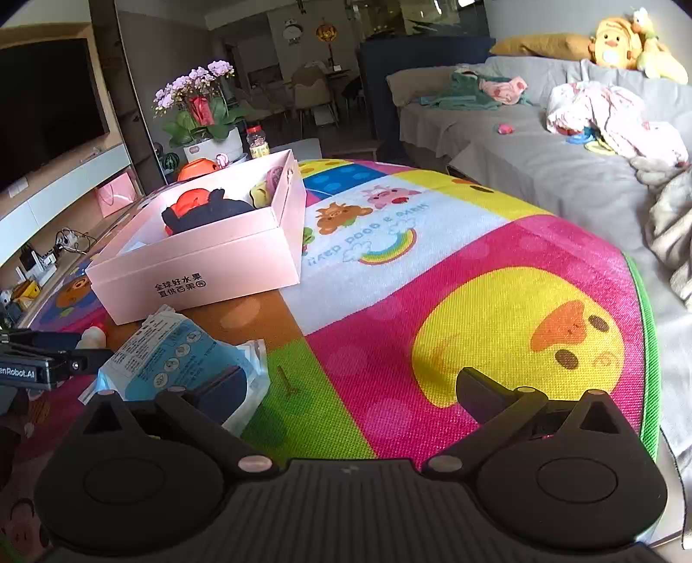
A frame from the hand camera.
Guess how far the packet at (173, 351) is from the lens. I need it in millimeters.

152 millimeters

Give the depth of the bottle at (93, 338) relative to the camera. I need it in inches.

8.5 inches

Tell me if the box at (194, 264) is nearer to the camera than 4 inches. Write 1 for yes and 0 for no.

0

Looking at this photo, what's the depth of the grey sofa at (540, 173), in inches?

22.9 inches

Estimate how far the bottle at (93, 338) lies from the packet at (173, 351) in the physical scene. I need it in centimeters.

14.8 centimeters

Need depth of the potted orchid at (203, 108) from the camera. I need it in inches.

42.2 inches

